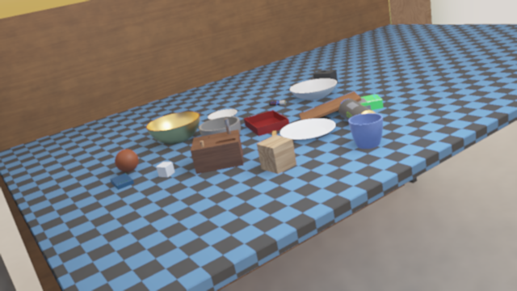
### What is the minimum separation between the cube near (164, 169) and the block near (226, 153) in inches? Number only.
2.1

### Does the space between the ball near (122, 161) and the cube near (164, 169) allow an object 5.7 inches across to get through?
No

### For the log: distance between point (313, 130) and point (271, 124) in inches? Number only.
4.5

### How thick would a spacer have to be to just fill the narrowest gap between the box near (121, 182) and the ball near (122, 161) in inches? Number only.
0.5

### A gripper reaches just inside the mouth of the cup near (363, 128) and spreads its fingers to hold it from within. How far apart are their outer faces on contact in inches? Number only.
2.7

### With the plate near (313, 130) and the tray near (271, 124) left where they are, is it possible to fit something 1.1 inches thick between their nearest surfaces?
No

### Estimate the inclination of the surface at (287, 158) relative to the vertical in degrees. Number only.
0

